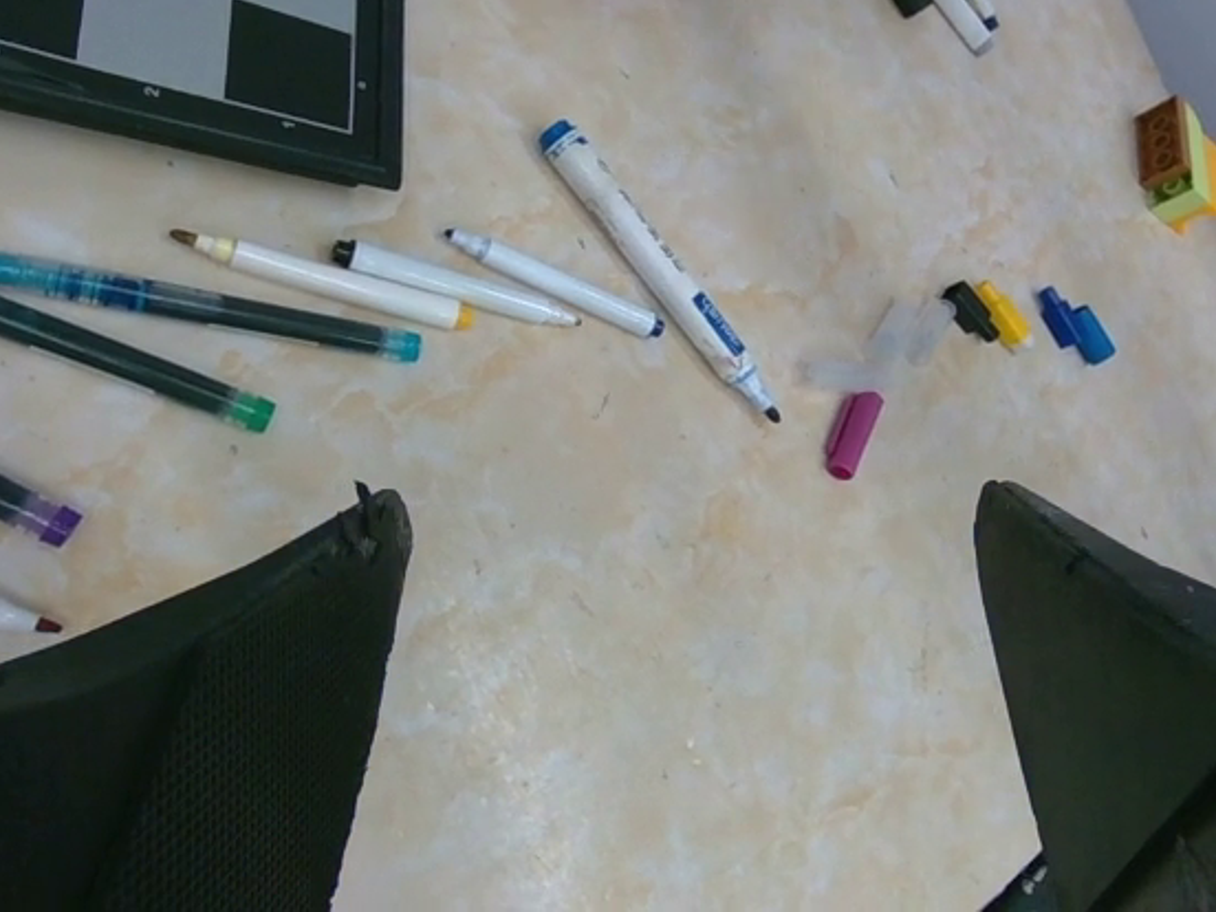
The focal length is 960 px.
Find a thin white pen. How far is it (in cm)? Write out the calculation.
Position in the image: (362, 256)
Opposite edges: (334, 248), (576, 324)
Apparent size = sqrt((576 - 334)**2 + (324 - 248)**2) = 254 px
Physical size ~ 8.3 cm
Distance = focal length * physical size / apparent size = 960 * 8.3 / 254 = 31.4 cm
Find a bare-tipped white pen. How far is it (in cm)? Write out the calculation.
Position in the image: (485, 250)
Opposite edges: (446, 234), (661, 331)
Apparent size = sqrt((661 - 446)**2 + (331 - 234)**2) = 236 px
Physical size ~ 8.3 cm
Distance = focal length * physical size / apparent size = 960 * 8.3 / 236 = 33.8 cm
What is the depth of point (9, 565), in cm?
22.3
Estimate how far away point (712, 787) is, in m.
0.315
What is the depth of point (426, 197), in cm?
31.9
